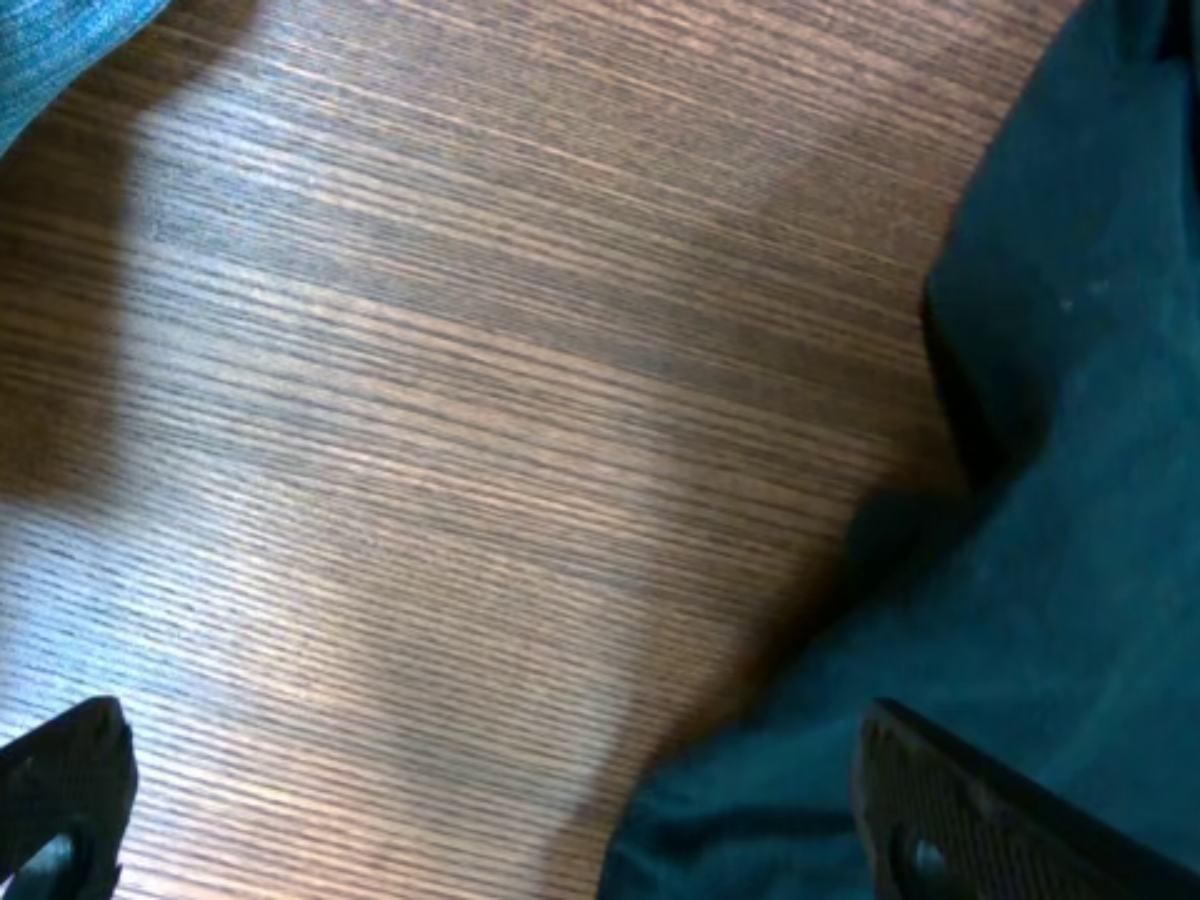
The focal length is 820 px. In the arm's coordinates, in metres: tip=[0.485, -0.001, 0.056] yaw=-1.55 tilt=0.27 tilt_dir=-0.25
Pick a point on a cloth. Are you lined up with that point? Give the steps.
Cloth: at (1073, 621)
Where the gripper would land: (467, 559)
Offset right in the picture ≈ 0.130 m
Offset up in the picture ≈ -0.017 m
Picture right, in the arm's axes = (cos(yaw), sin(yaw)) = (cos(-1.55), sin(-1.55)) = (0.021, -1.000)
Picture up, in the arm's axes = (-sin(yaw), cos(yaw)) = (1.000, 0.021)
Move = offset right * picture right + offset up * picture up = 0.130 * (0.021, -1.000) + (-0.017) * (1.000, 0.021) = (-0.014, -0.130) m
New position = tip + move = (0.485, -0.001) + (-0.014, -0.130) = (0.471, -0.131) m
Distance to move = sqrt((-0.014)^2 + (-0.130)^2) = 0.131 m
Lined up (within 0.02 m)? 0.131 >= 0.02, so no
